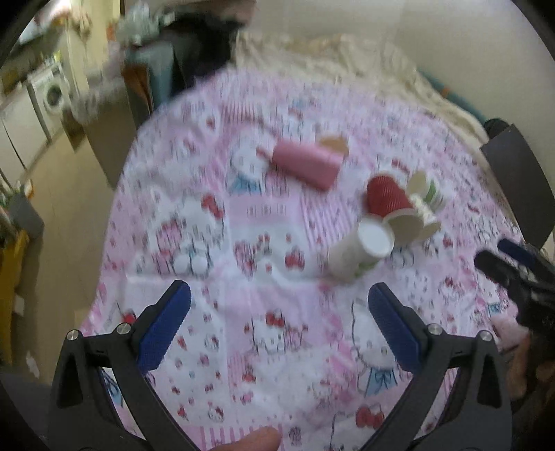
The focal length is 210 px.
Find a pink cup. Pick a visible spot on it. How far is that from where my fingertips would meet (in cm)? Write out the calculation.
Where the fingertips would meet: at (278, 278), depth ~ 13.1 cm
Pink cup: at (316, 165), depth ~ 34.7 cm
Ahead = object depth - fingertip depth = 34.7 - 13.1 = 21.6 cm
Right of the fingertips ~ 6.4 cm
Down from the fingertips ~ -13.1 cm
Straight-line distance = sqrt(ahead**2 + right**2 + down**2) = sqrt(21.6**2 + 6.4**2 + (-13.1)**2) = 26.1 cm
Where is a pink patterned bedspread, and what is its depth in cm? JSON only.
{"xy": [274, 343], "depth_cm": 21.1}
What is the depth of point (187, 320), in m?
0.204
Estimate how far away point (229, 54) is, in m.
0.812
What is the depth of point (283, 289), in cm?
25.7
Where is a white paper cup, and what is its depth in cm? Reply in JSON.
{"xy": [370, 241], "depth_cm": 22.7}
